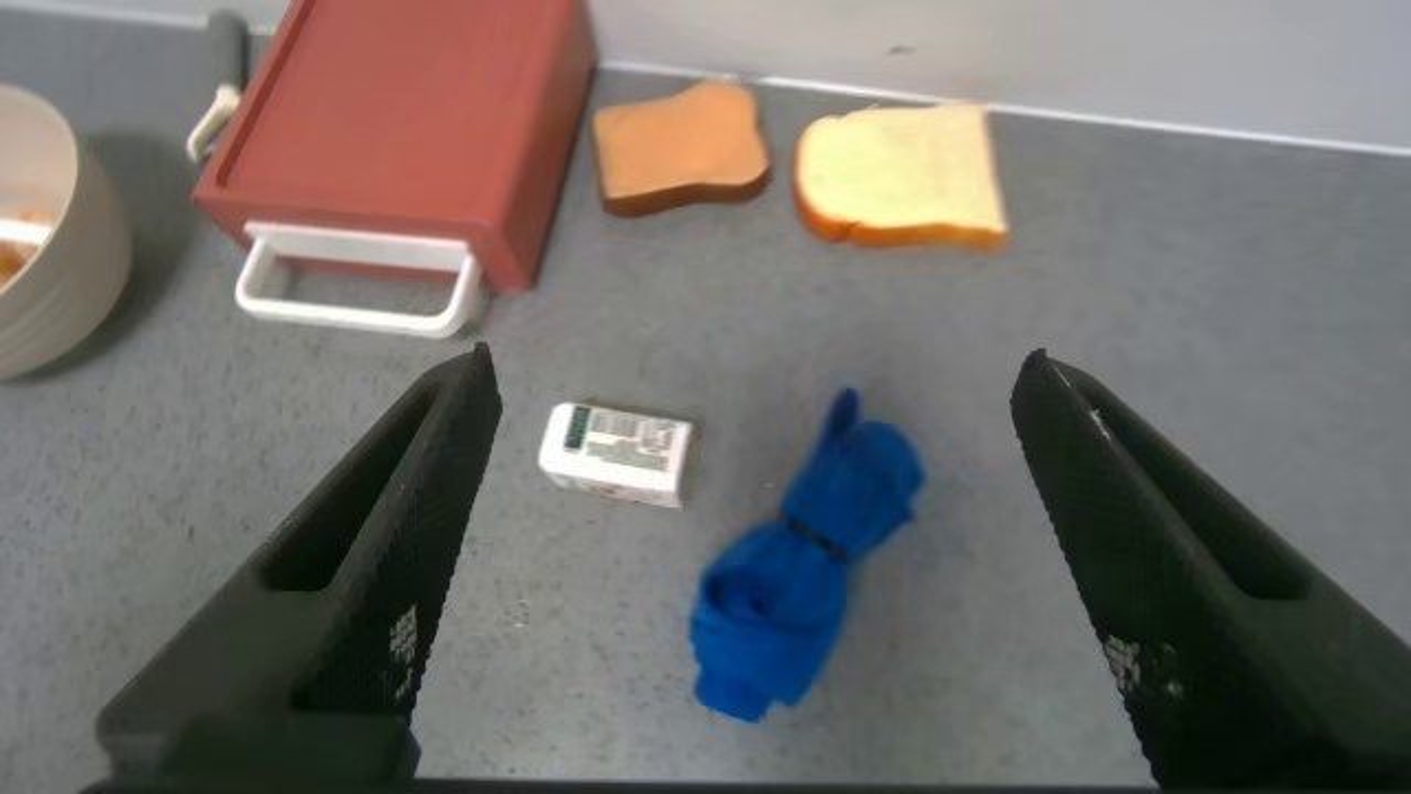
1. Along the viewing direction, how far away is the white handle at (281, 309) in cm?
44.4 centimetres
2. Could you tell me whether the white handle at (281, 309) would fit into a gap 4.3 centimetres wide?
No
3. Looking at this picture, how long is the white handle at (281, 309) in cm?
15.6 centimetres
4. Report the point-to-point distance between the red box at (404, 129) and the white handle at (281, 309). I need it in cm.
13.6 centimetres
